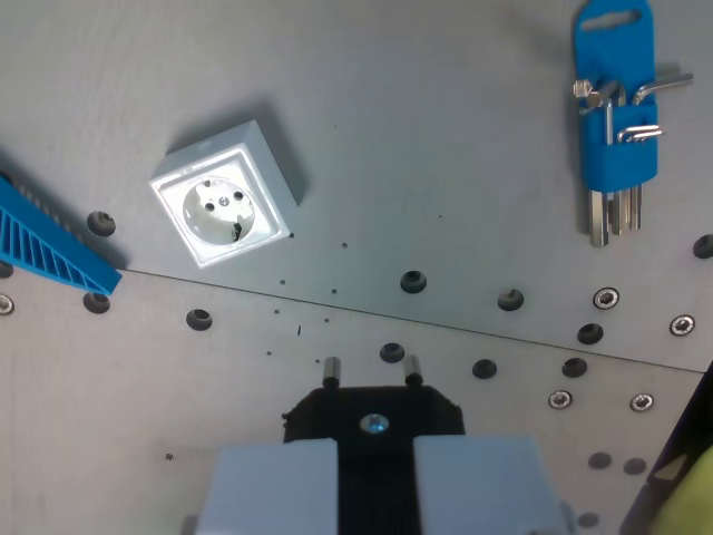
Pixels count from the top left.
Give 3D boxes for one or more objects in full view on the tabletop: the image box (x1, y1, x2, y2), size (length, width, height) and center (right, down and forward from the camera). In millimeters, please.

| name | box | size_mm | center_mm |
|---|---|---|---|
| white power socket | [150, 120, 296, 268] | [62, 62, 51] | [-76, -47, 408] |

